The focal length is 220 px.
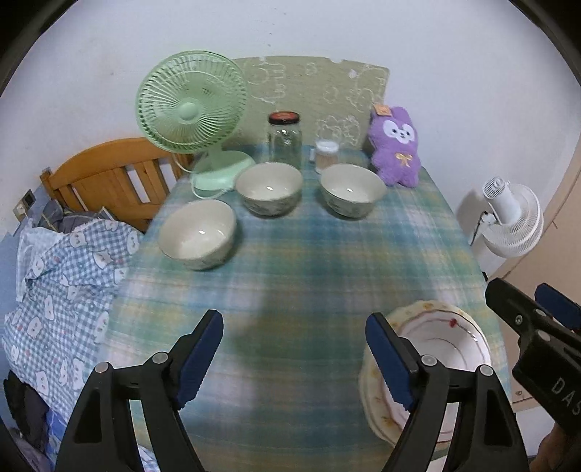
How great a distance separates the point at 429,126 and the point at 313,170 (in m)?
0.392

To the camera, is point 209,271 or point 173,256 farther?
point 209,271

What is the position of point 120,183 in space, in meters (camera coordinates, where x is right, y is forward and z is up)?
(-0.668, 0.641, 0.267)

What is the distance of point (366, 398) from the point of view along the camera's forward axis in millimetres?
198

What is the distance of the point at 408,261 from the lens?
0.360 meters

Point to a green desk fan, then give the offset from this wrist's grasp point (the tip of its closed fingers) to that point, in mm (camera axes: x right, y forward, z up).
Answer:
[190, 108], offset (-171, 157, 276)

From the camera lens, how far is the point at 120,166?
1.903 ft

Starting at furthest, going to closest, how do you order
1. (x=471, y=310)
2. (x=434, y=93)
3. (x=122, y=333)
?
(x=434, y=93)
(x=471, y=310)
(x=122, y=333)

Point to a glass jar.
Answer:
(285,142)

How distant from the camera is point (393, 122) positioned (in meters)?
0.444

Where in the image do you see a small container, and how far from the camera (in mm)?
[326, 154], 474 mm

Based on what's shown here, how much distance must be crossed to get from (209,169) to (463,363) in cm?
63.9

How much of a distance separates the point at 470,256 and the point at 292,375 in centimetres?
42.4

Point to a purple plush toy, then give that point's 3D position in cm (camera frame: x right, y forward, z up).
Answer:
(395, 145), at (24.6, 45.0, 25.8)

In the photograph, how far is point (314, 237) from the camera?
1.290 ft

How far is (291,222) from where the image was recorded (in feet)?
1.365

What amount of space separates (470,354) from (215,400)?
348 mm

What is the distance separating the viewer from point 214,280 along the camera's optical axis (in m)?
0.336

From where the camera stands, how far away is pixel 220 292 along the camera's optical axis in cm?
32.3

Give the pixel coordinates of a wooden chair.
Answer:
[105, 174]

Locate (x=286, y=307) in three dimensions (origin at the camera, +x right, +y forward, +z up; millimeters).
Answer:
(-9, 311, -77)

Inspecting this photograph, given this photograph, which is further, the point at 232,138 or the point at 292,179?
the point at 232,138
